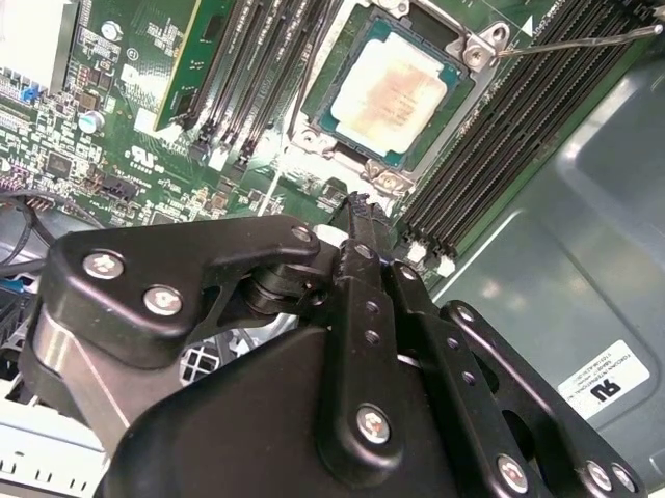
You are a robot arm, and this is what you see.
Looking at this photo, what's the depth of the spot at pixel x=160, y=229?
8.5 cm
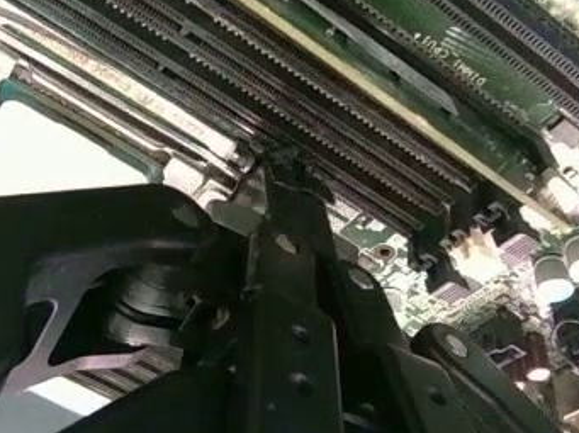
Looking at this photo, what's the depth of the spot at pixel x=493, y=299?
18.2 cm
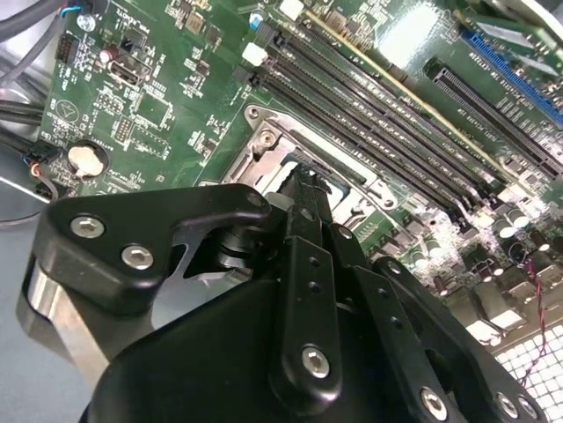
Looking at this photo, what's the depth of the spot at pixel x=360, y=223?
21.2 cm
